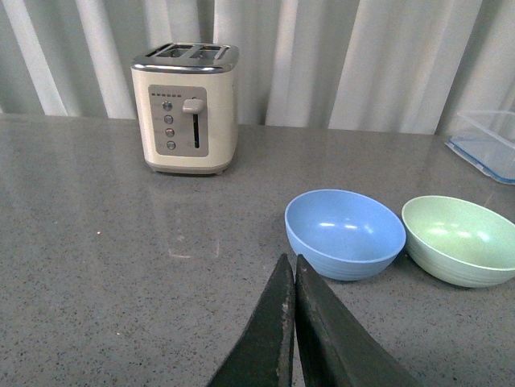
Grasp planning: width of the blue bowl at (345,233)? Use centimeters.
12.6
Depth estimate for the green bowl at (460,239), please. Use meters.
0.404
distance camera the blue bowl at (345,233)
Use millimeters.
405
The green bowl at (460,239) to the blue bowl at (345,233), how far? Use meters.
0.147
